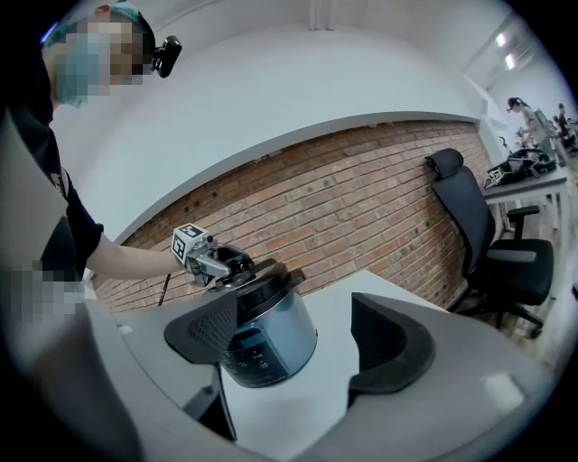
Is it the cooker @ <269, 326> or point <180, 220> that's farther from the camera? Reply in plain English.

Probably point <180, 220>.

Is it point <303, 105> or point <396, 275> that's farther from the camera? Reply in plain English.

Probably point <396, 275>.

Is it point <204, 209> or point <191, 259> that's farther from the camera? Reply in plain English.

Probably point <204, 209>.

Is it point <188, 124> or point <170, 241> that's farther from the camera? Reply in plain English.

Probably point <170, 241>.

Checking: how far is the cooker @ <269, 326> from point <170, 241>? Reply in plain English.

Roughly 794 millimeters in a straight line.

